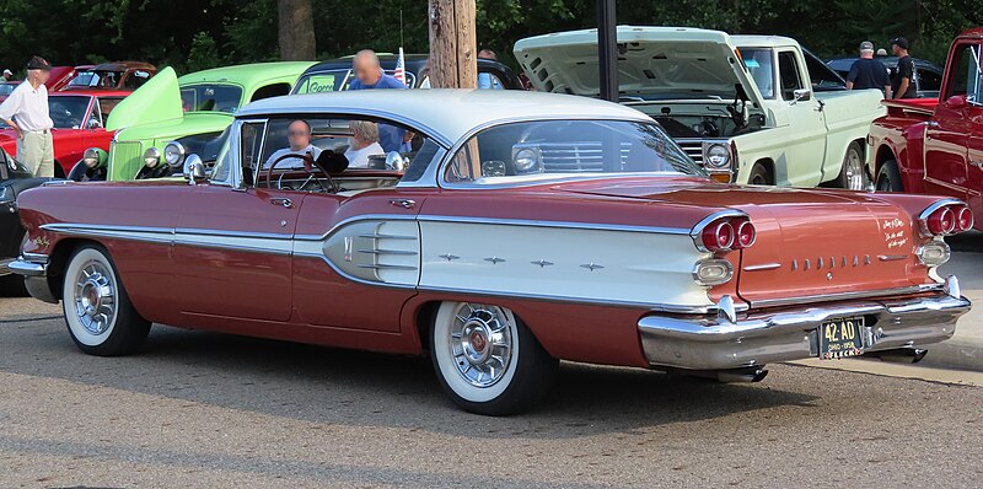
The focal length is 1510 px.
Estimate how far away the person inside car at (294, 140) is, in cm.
835.9
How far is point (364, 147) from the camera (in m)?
8.375
